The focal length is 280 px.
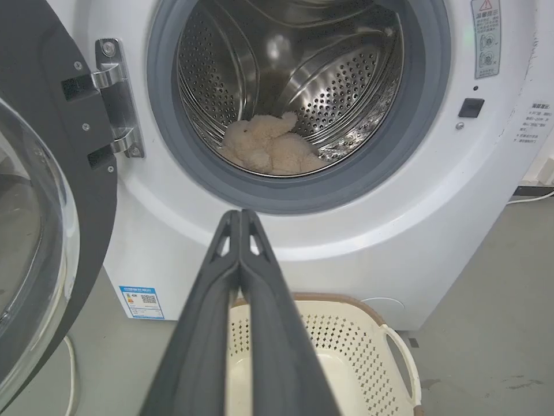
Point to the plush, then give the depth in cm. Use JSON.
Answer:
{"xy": [269, 151], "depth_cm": 56.4}

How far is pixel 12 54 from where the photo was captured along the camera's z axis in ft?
0.617

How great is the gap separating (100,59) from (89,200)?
157 mm

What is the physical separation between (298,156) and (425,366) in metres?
0.489

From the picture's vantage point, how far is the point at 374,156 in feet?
1.321

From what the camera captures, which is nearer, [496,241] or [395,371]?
[395,371]

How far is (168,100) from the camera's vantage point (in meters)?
0.320

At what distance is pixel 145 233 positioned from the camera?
0.424 metres

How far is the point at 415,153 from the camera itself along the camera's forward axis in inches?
14.93

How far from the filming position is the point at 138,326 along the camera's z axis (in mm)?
592

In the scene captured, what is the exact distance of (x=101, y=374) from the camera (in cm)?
51.2

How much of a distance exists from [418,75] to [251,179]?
0.883ft

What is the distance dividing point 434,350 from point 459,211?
362 mm

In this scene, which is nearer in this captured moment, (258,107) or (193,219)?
(193,219)

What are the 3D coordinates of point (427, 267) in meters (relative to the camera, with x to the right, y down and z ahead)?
(0.241, 0.097, 0.481)

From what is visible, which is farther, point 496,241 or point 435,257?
point 496,241

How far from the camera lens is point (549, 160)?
3.298 feet

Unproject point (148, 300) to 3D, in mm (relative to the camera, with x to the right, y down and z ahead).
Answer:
(-256, 183, 533)
